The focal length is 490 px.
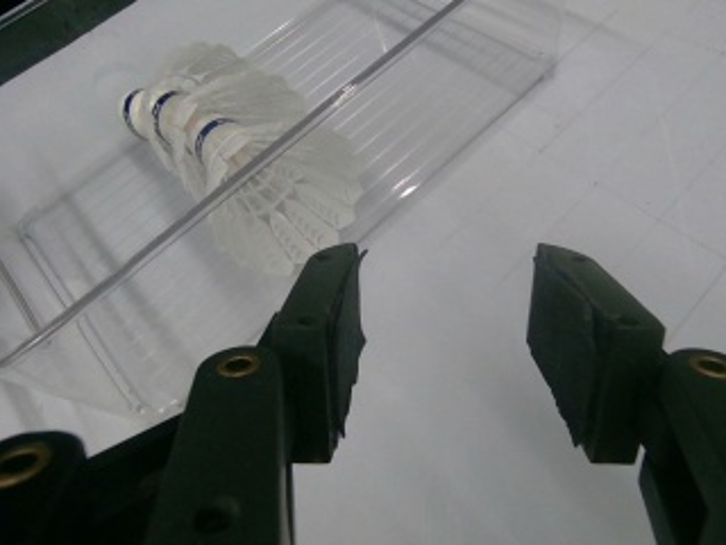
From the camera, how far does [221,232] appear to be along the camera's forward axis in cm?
23.8

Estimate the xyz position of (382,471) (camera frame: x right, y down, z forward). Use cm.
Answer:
(0.7, 6.9, 17.2)

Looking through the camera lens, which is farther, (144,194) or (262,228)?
(144,194)

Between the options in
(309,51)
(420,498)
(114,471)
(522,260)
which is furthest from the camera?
(309,51)

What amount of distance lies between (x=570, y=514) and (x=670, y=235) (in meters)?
0.114

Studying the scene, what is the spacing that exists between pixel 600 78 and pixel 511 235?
10.1 centimetres

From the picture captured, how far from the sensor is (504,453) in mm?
165

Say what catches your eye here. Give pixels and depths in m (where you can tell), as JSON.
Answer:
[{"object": "shuttlecocks", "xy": [246, 160]}, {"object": "tray", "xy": [484, 57], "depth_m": 0.256}]

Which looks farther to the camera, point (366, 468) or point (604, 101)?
point (604, 101)

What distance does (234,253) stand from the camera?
0.231 m

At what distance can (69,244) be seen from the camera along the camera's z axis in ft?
0.850

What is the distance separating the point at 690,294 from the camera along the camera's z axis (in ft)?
0.571

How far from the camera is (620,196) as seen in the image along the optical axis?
0.200 m

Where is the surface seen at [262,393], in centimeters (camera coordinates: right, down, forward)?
(-1.3, 1.6, 6.7)

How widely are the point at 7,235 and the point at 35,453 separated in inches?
10.16

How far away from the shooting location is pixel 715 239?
0.181 meters

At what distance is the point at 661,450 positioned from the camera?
0.065m

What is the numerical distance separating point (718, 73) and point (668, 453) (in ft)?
0.765
